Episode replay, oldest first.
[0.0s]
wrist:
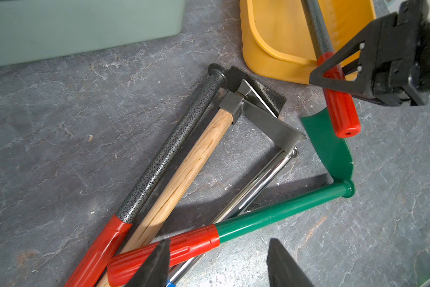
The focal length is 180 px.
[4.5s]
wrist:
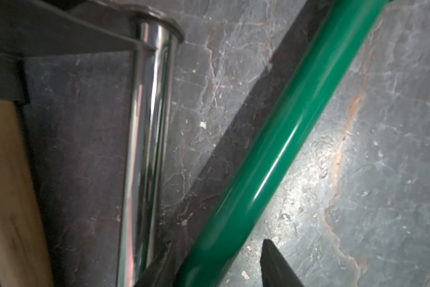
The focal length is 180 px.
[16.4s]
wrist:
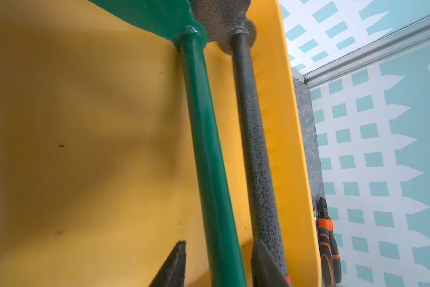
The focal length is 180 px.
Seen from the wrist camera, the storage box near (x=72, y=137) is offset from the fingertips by 9.8 centimetres left.
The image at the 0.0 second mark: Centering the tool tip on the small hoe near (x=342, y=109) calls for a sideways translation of 14.8 centimetres right.
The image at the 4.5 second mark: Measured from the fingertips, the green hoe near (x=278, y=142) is 6.4 centimetres away.
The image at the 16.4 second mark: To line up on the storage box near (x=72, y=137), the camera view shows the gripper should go up.
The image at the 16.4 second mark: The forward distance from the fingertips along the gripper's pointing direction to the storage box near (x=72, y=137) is 4.9 centimetres.
